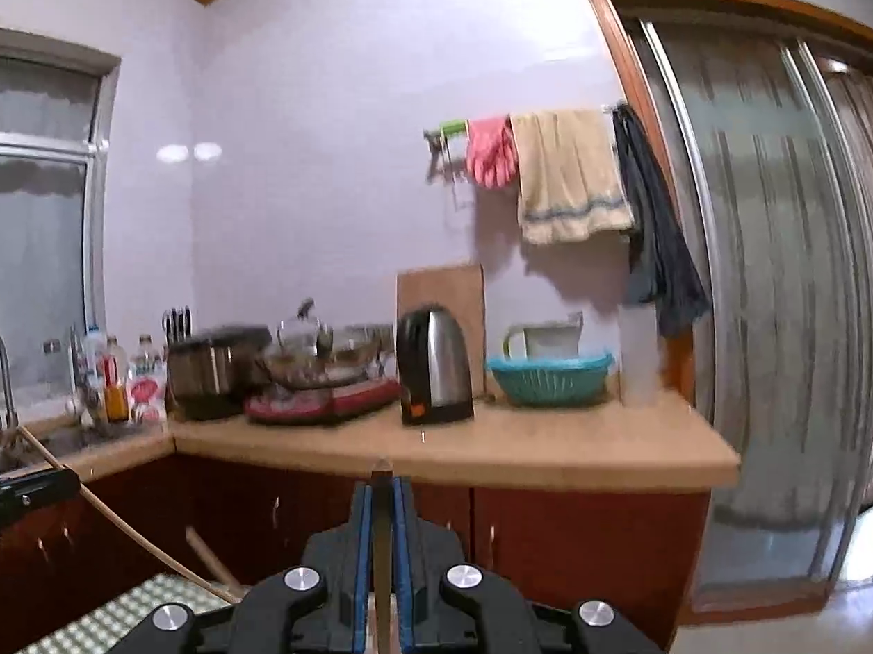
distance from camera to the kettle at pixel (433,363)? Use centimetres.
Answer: 79.2 cm
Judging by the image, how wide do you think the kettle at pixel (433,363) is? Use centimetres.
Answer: 13.8 cm
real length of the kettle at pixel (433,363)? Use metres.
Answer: 0.220 m
